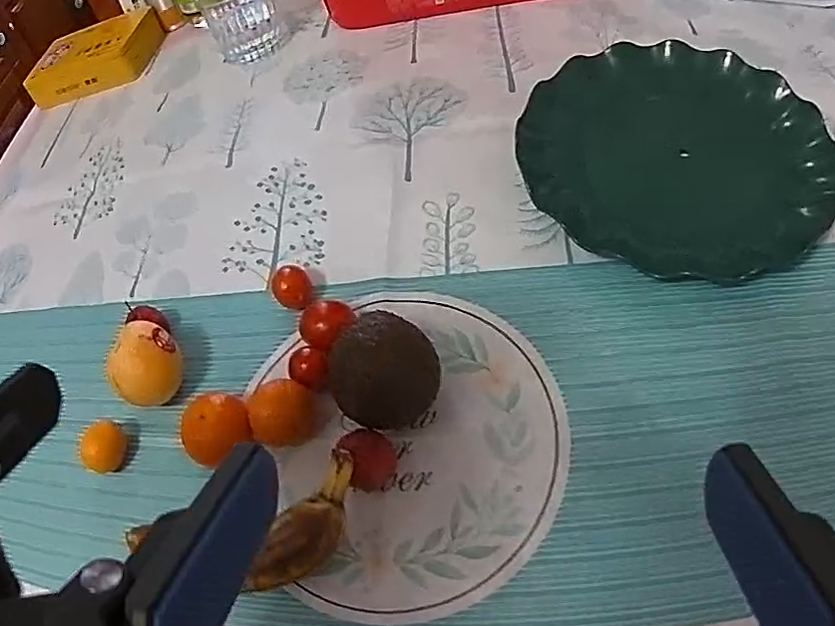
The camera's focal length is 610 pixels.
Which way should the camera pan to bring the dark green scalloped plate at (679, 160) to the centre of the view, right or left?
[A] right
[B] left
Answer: [A] right
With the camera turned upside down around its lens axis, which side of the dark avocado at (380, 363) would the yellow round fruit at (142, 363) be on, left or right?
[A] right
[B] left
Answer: [A] right
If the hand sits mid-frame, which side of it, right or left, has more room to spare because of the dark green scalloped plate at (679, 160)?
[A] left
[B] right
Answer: [A] left
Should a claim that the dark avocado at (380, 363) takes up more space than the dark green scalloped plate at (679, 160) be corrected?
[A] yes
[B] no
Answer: [A] yes
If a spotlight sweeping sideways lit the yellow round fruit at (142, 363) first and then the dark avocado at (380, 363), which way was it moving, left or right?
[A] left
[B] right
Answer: [B] right
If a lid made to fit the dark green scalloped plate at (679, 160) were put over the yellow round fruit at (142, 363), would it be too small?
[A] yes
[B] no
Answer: [B] no
